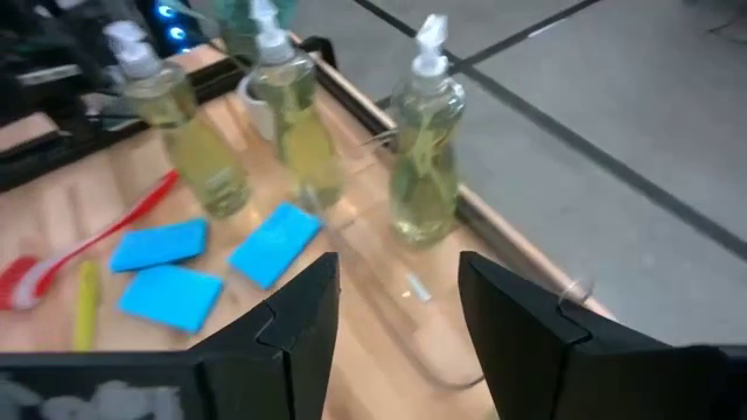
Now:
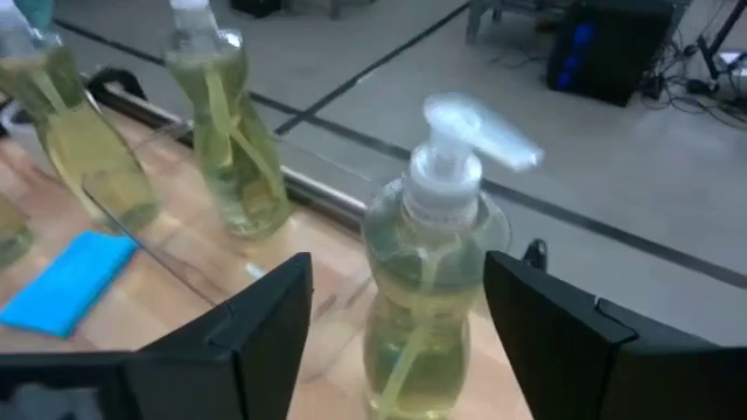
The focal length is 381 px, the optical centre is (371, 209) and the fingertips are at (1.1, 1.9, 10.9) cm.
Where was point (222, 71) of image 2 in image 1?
[435, 129]
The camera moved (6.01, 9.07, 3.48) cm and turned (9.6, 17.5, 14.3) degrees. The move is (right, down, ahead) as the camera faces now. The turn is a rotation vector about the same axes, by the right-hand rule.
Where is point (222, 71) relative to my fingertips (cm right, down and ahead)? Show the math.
Match in image 1: (435, 129)
Lens distortion: small
Corrected for the turn = (435, 129) rotated by (-9.6, -17.5, -14.3) degrees = (305, 195)
Parallax in y = 195 - 71 = 124 px
Pixels from centre = 195 - 209 = -14 px
Depth = (focal length * move down - pixels from centre * move ahead) / parallax = (381 * 9.07 - (-14) * 3.48) / 124 = (3455.67 - (-48.72)) / 124 = 3504.39 / 124 = 28.3 cm
Right of the camera = (x - centre x) * depth / focal length = (222 - 371) * 28.3 / 381 = -11.1 cm
Down from the camera = (y - centre y) * depth / focal length = (71 - 209) * 28.3 / 381 = -10.3 cm
From the fingertips = (right, down, depth) - fingertips = (-11.1, -10.3, 28.3) - (1.1, 1.9, 10.9) = (-12.2, -12.2, 17.4) cm
Between the fingers? no
